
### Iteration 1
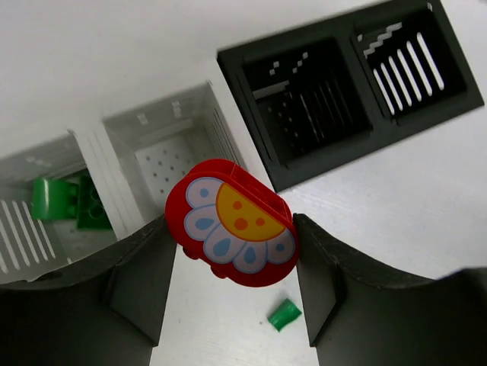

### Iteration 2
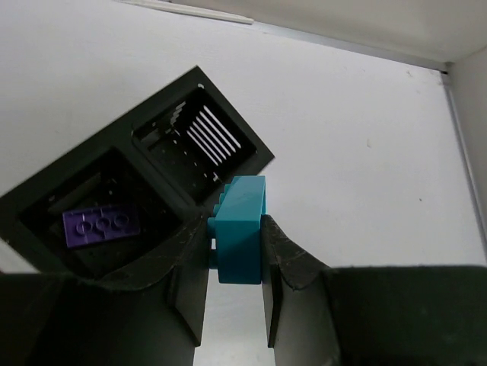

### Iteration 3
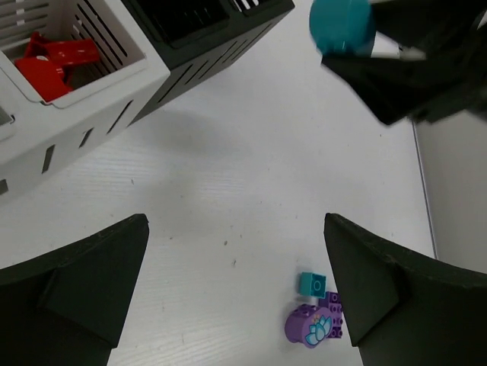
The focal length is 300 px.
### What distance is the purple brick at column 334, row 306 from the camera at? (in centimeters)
42.6 centimetres.

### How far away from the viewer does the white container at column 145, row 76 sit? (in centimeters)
20.5 centimetres.

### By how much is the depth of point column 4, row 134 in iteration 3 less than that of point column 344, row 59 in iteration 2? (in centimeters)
38.1 centimetres.

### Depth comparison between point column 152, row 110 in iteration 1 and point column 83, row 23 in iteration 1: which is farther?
Point column 83, row 23 in iteration 1.

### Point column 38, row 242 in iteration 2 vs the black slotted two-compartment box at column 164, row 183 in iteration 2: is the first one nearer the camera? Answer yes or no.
Yes.

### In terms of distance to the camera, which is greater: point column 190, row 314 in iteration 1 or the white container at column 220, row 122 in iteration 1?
Point column 190, row 314 in iteration 1.

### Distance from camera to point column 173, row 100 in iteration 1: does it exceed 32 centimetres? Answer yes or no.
No.

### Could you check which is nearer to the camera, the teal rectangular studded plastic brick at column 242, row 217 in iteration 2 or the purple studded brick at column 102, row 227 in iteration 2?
The teal rectangular studded plastic brick.

